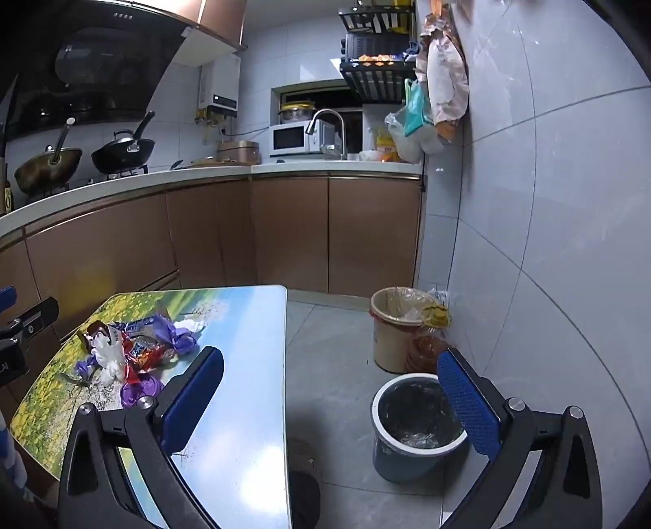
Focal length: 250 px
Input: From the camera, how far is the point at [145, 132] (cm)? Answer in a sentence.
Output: The camera is 99.1cm from the point at [145, 132].
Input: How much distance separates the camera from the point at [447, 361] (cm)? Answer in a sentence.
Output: That's 9.3cm.
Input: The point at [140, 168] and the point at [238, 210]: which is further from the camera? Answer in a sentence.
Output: The point at [238, 210] is the farther one.
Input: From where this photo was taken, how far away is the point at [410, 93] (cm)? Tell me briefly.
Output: Roughly 83.0cm from the viewpoint.
